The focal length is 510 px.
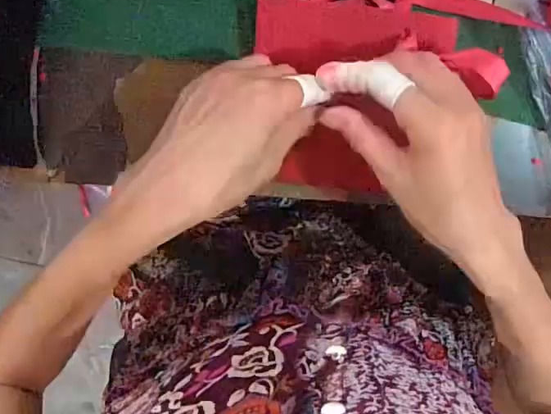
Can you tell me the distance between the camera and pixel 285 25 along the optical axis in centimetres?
32.8

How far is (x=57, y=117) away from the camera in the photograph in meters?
0.387

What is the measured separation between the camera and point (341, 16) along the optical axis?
32.8 cm

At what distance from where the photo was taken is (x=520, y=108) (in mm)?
364

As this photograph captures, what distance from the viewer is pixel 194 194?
0.882 feet

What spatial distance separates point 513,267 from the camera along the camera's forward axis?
0.939 feet

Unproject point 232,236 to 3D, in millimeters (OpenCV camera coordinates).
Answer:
(-40, 27, 468)

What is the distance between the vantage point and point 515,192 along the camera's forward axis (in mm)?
381

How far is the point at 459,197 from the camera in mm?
265

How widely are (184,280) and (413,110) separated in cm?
29.7

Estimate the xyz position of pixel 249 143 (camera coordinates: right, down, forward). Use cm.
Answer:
(-1.4, -3.4, 27.0)

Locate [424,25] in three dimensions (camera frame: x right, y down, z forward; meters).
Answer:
(0.104, -0.128, 0.327)

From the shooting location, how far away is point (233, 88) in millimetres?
265
